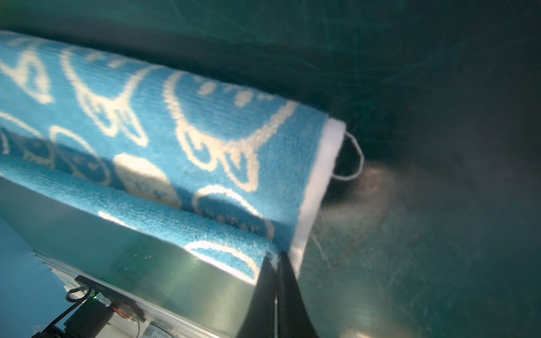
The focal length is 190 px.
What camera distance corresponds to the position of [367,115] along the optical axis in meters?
0.071

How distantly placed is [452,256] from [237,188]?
0.338ft

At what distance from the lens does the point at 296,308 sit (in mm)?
62

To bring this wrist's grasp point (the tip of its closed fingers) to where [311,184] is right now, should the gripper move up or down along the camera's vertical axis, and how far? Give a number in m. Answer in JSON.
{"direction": "up", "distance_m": 0.041}

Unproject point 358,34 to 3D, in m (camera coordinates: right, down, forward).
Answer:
(0.028, -0.037, 0.061)

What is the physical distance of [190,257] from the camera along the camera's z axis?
0.605 feet

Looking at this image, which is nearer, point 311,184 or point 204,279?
point 311,184

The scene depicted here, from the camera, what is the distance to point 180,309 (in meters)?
0.284

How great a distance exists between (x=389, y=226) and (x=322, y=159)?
0.054m

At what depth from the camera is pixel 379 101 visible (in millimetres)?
68

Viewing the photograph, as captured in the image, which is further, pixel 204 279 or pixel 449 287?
pixel 204 279

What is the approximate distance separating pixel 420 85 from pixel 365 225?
0.064 metres

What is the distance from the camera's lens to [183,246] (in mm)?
102

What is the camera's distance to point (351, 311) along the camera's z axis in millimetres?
136

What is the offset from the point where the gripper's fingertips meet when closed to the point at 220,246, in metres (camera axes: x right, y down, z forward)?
(-0.025, -0.010, 0.000)

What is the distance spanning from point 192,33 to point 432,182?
0.370ft

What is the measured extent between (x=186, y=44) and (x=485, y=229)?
14.3cm

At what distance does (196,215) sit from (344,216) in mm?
78

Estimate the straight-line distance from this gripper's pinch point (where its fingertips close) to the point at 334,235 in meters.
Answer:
0.039

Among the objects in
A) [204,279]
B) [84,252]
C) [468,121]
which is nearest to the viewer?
[468,121]

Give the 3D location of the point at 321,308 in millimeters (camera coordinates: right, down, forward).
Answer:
(39, 110, 148)

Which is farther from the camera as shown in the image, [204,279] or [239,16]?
[204,279]

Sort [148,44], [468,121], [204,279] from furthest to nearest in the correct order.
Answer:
[204,279], [148,44], [468,121]

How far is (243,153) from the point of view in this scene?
0.075 m

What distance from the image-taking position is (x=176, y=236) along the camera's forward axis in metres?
0.101

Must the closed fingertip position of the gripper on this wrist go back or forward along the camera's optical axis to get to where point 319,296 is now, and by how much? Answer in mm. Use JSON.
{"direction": "forward", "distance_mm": 46}

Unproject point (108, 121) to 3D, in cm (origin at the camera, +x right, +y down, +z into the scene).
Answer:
(-7.8, -1.6, 9.0)
